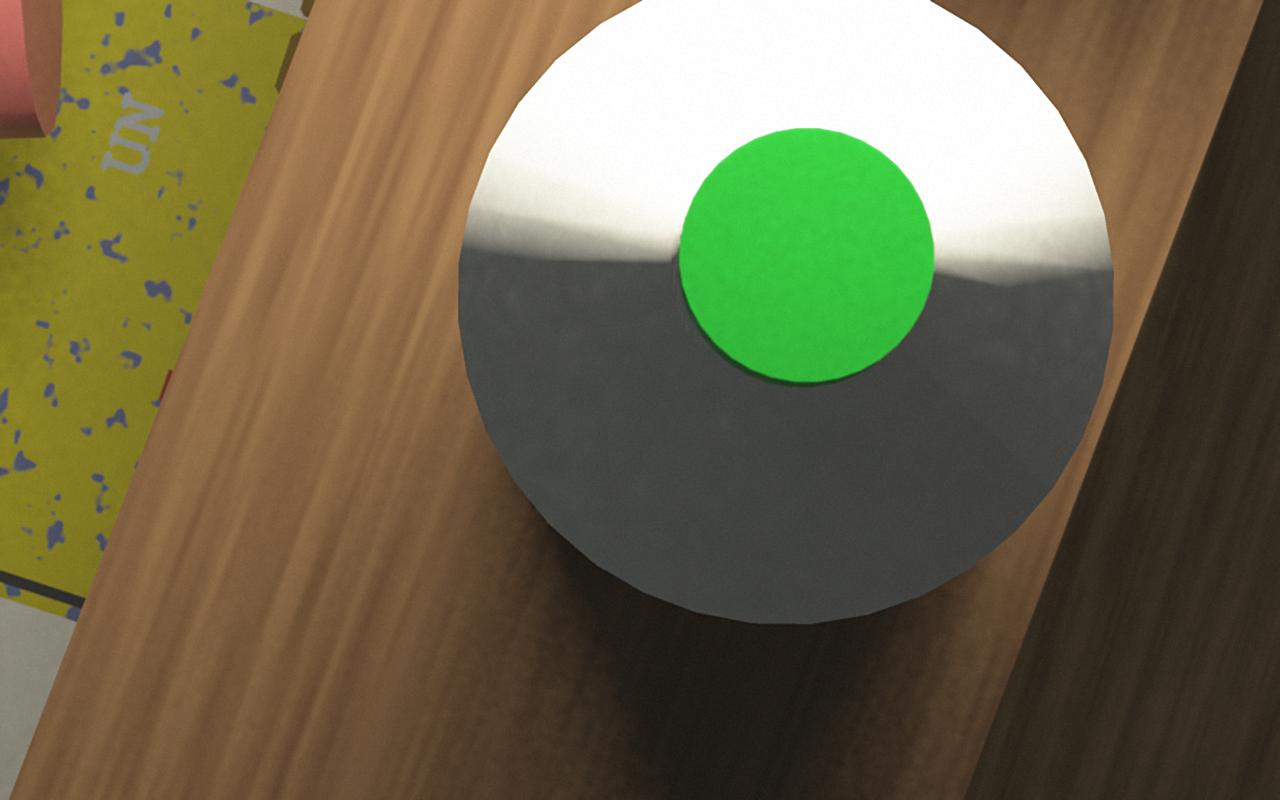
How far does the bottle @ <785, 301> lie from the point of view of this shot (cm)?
~55 cm
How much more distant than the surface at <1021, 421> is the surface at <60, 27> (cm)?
~51 cm
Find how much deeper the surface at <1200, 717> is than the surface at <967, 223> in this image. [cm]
~143 cm
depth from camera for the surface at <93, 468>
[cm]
~125 cm
